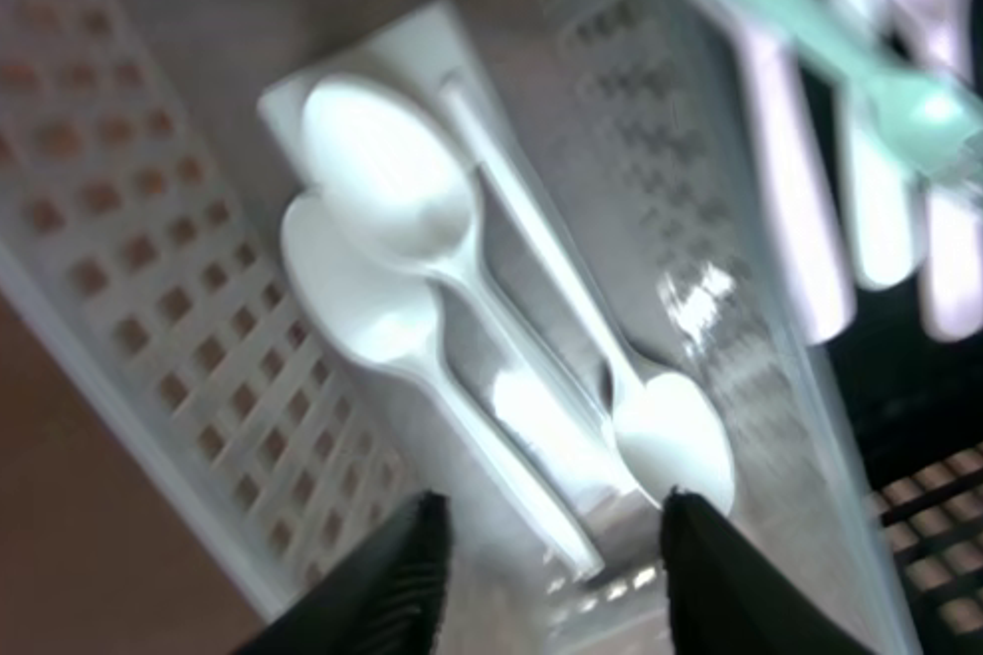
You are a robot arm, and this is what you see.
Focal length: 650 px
1. What is the lateral distance, with direction, from the gripper tips to the spoons seen at (404, 237)? Use millimeters.
Maybe 40 millimetres to the left.
2. What is the lateral distance, with direction, from the gripper tips to the teal fork seen at (862, 58)? Use millimeters.
Maybe 89 millimetres to the right.
3. If the gripper moves 60 millimetres in the direction it points, is it still short of the teal fork seen at (862, 58), or not? (yes/no)
Yes
4. How deep is the spoons seen at (404, 237) relative to the fingertips, in the gripper's pointing direction? Use millimeters.
Close to 103 millimetres.
